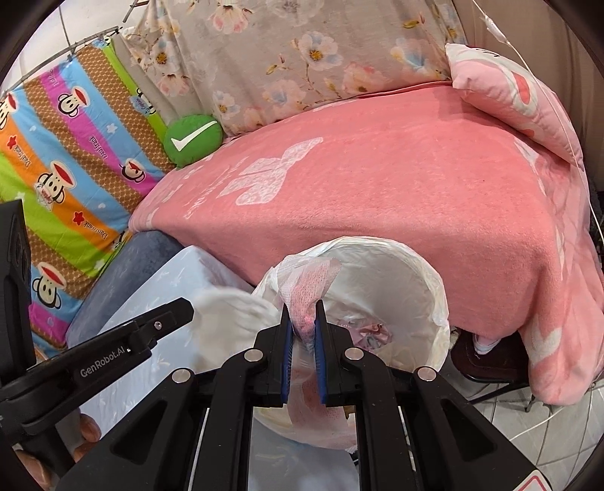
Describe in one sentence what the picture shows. A black gripper holds a crumpled pinkish piece of material over a white-lined container, in front of a surface covered with a pink blanket.
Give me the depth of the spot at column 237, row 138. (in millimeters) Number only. 1129
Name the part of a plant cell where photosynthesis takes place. The chloroplast
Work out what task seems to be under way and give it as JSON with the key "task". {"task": "moving a crumpled pinkish piece of material into or out of a white-lined container"}
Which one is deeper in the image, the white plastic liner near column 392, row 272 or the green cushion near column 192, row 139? green cushion
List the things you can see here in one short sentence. There is a black gripper, a pinkish piece of cloth or tissue, a white-lined container, a pink blanket, a pink pillow, a round green cushion and some patterned fabrics.
